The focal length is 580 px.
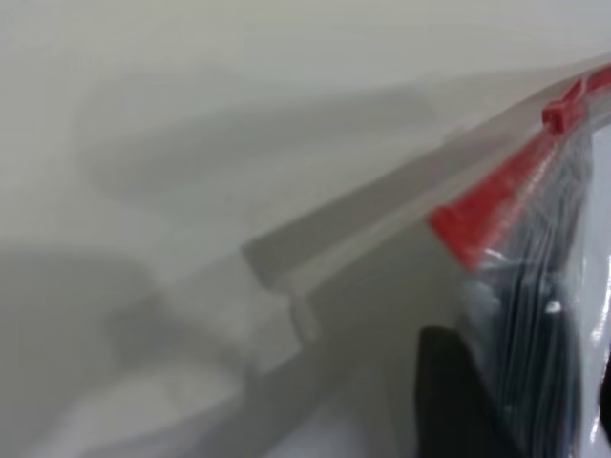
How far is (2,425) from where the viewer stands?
102mm

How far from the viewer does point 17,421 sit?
104mm

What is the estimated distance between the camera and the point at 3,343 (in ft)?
0.34

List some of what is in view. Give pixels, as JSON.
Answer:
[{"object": "red zipper", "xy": [488, 206]}]
